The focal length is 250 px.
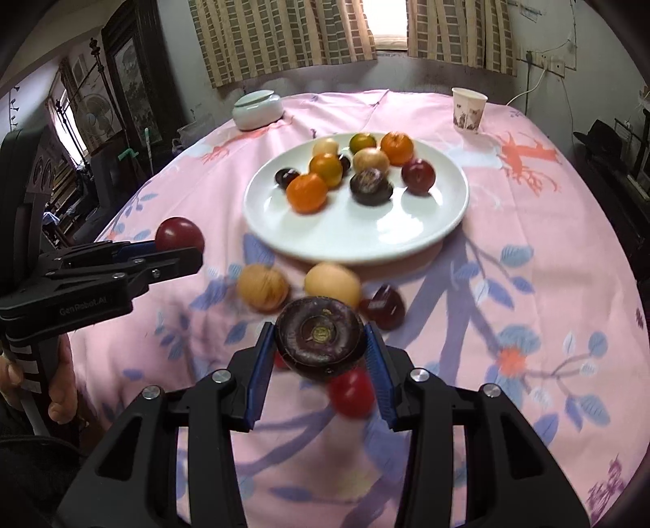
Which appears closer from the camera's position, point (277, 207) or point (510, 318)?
point (510, 318)

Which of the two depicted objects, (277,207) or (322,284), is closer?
(322,284)

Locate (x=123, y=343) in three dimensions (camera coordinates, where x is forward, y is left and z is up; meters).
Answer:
(0.207, 0.225, -0.088)

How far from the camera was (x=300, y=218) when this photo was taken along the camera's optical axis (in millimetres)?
272

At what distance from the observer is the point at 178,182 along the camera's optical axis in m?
0.431

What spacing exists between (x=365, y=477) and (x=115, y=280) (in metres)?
0.178

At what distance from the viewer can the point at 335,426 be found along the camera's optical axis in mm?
140

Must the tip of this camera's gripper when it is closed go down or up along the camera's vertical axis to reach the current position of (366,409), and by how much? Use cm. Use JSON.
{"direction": "down", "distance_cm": 5.0}

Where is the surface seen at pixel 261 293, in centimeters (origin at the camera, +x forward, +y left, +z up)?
(18.8, 4.7, -2.2)

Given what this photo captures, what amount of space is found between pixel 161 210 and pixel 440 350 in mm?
457

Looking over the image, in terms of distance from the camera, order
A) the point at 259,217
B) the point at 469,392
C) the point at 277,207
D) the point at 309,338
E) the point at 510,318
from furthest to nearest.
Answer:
the point at 277,207 → the point at 259,217 → the point at 510,318 → the point at 309,338 → the point at 469,392

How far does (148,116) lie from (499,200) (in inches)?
75.95

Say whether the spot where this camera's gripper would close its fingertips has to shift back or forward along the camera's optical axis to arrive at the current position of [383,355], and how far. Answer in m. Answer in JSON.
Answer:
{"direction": "back", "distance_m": 0.043}

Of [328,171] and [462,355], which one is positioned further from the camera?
[328,171]

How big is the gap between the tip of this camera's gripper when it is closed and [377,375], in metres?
0.048

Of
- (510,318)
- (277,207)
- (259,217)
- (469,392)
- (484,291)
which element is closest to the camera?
(469,392)

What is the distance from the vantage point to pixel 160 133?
1.262 m

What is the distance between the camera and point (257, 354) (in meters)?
0.089

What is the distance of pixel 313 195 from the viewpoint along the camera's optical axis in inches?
10.16

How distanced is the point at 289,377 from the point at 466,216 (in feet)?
0.774

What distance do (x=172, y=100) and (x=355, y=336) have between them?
1.886 metres

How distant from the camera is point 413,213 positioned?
248mm

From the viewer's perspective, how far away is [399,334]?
176 millimetres

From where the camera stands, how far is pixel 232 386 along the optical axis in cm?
7.1

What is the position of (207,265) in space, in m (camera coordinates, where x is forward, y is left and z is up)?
(0.260, 0.128, 0.000)

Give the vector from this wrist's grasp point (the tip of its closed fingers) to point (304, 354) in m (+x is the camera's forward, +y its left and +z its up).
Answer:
(-0.026, 0.008, -0.002)

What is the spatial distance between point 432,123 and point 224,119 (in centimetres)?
137.7
